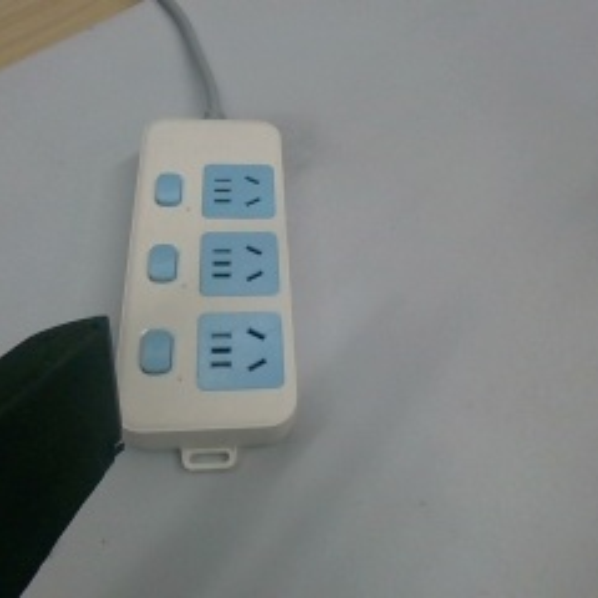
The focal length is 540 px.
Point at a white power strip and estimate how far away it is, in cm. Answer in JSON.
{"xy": [208, 370], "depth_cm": 21.8}
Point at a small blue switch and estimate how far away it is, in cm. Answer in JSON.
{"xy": [155, 342], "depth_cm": 21.9}
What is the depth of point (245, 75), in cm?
35.0
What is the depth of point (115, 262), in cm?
26.8
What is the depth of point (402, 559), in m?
0.218
